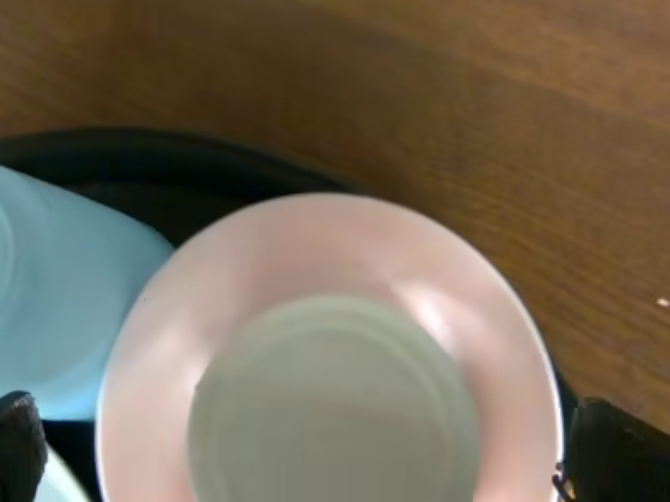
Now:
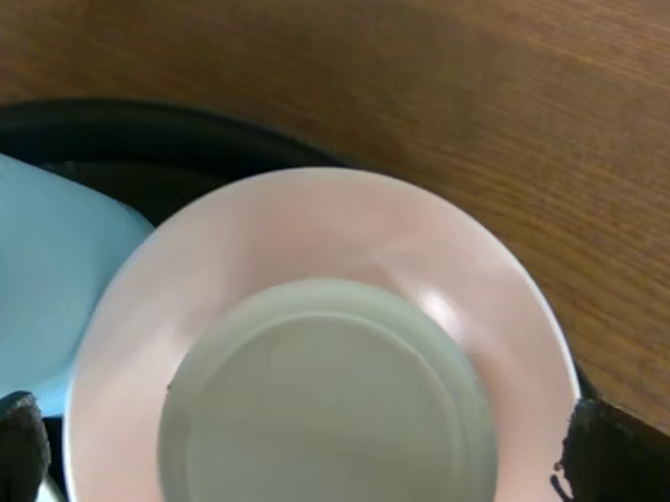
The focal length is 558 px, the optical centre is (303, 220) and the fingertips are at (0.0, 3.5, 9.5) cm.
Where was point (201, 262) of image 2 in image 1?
[219, 280]
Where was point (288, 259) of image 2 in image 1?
[298, 277]
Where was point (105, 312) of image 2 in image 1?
[132, 325]
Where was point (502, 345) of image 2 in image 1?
[489, 354]
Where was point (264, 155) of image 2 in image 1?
[273, 179]
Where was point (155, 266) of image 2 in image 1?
[176, 283]
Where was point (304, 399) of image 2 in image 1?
[313, 398]
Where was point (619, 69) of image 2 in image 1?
[601, 102]
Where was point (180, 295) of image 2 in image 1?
[200, 310]
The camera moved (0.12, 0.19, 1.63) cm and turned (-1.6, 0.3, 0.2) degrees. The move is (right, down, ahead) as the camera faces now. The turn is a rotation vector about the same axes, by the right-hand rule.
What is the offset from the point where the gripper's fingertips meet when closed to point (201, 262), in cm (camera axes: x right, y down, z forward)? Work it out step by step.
Match in image 1: (219, 280)
Lens distortion: small
Corrected for the turn = (219, 280) rotated by (1.6, -0.3, -0.2) degrees = (216, 265)
Disparity in x = 216 − 201 = 15 px
Pixels from centre = 216 − 303 = -87 px
Depth = (focal length × move right − pixels from centre × move ahead) / disparity = (558 × 0.12 − (-87) × 1.63) / 15 = (66.96 − (-141.81)) / 15 = 208.77 / 15 = 13.9 cm
Right of the camera = (x − centre x) × depth / focal length = (201 − 303) × 13.9 / 558 = -2.5 cm
Down from the camera = (y − centre y) × depth / focal length = (262 − 220) × 13.9 / 558 = 1.0 cm
Offset = (right, down, depth) − fingertips = (-2.5, 1.0, 13.9) − (0.0, 3.5, 9.5) = (-2.5, -2.5, 4.4) cm
Would closing now pinch that exact spot? no
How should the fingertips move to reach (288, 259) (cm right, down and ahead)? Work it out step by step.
Match in image 1: (298, 277)
Lens distortion: small
Corrected for the turn = (298, 277) rotated by (1.6, -0.3, -0.2) degrees = (295, 261)
Disparity in x = 295 − 288 = 7 px, too small to triangulate
Depth by eye ≈ 13.8 cm
Right of the camera = (x − centre x) × depth / focal length = (288 − 303) × 13.8 / 558 = -0.4 cm
Down from the camera = (y − centre y) × depth / focal length = (259 − 220) × 13.8 / 558 = 1.0 cm
Offset = (right, down, depth) − fingertips = (-0.4, 1.0, 13.8) − (0.0, 3.5, 9.5) = (-0.4, -2.5, 4.3) cm
Would closing now pinch that exact spot? no
